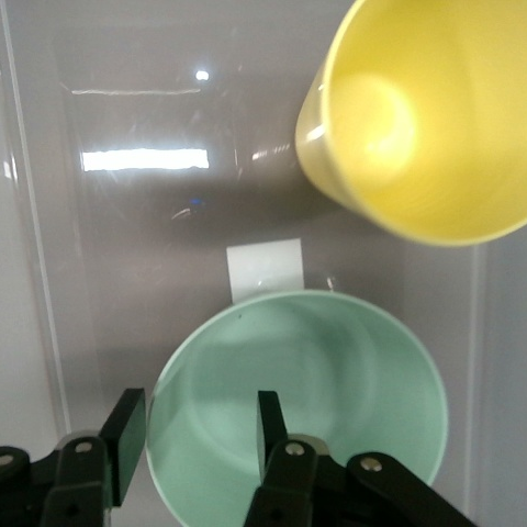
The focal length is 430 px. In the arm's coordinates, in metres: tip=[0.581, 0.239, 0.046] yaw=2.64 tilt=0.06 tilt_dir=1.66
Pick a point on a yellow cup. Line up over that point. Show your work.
Yellow cup: at (437, 120)
Spot straight below the gripper: (203, 379)
Error right in the picture ≈ 0.101 m
Error up in the picture ≈ 0.119 m
Picture right, in the arm's axes = (cos(yaw), sin(yaw)) = (cos(2.64), sin(2.64)) = (-0.877, 0.481)
Picture up, in the arm's axes = (-sin(yaw), cos(yaw)) = (-0.481, -0.877)
Move = error right × picture right + error up × picture up = 0.101 × (-0.877, 0.481) + 0.119 × (-0.481, -0.877) = (-0.146, -0.056) m
Goal = tip + move = (0.581, 0.239) + (-0.146, -0.056) = (0.435, 0.183) m
Length of the move = √((-0.146)² + (-0.056)²) = 0.156 m
Lined up already (within 0.02 m)? 0.156 ≥ 0.02, so no
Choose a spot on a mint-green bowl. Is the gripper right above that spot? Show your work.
Mint-green bowl: at (357, 383)
Spot straight below the gripper: (203, 379)
Error right in the picture ≈ 0.078 m
Error up in the picture ≈ -0.005 m
Picture right, in the arm's axes = (cos(yaw), sin(yaw)) = (cos(2.64), sin(2.64)) = (-0.877, 0.481)
Picture up, in the arm's axes = (-sin(yaw), cos(yaw)) = (-0.481, -0.877)
Move = error right × picture right + error up × picture up = 0.078 × (-0.877, 0.481) + (-0.005) × (-0.481, -0.877) = (-0.066, 0.042) m
Goal = tip + move = (0.581, 0.239) + (-0.066, 0.042) = (0.515, 0.281) m
Length of the move = √((-0.066)² + 0.042²) = 0.078 m
Lined up (within 0.02 m)? 0.078 ≥ 0.02, so no
